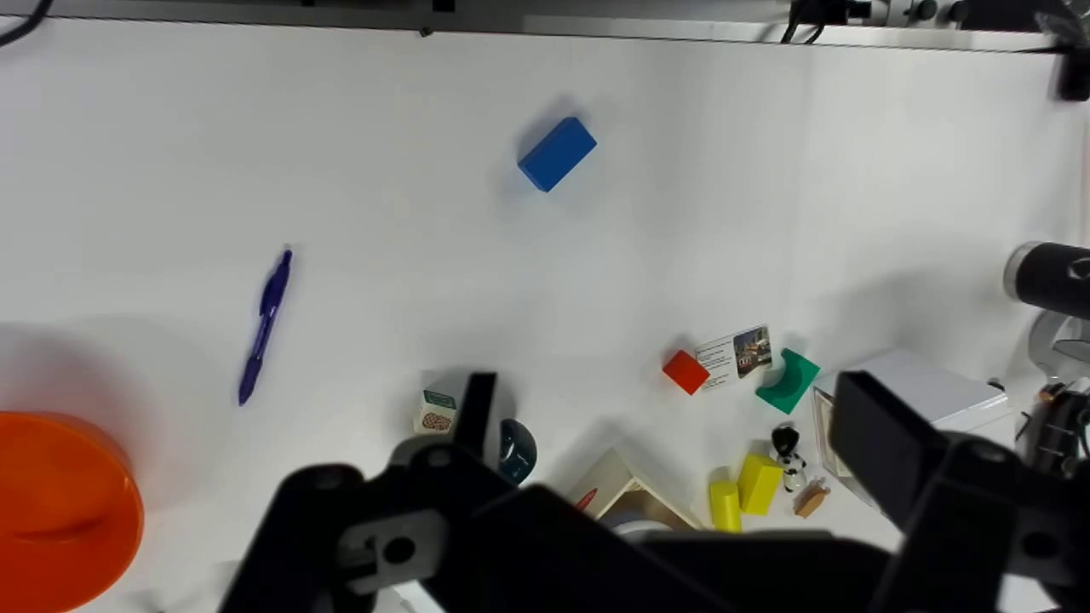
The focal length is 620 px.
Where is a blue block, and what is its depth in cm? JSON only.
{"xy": [569, 143], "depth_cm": 52.9}
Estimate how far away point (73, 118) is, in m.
0.462
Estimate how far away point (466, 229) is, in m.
0.555
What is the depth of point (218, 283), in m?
0.516
